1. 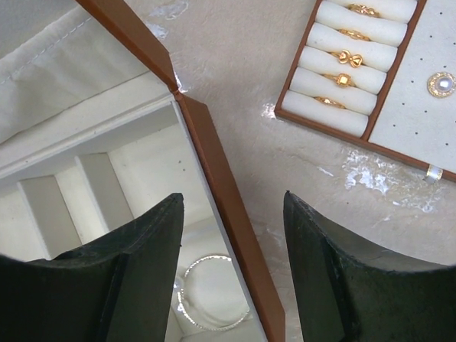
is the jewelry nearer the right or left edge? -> Right.
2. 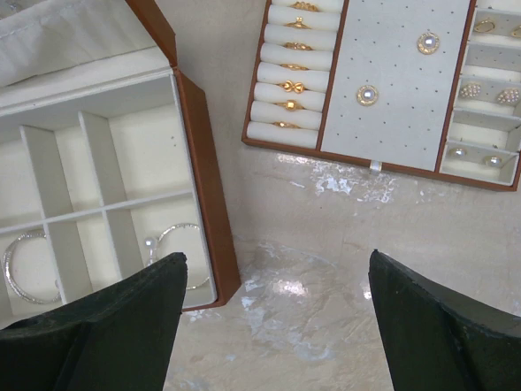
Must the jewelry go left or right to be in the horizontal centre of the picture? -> Right.
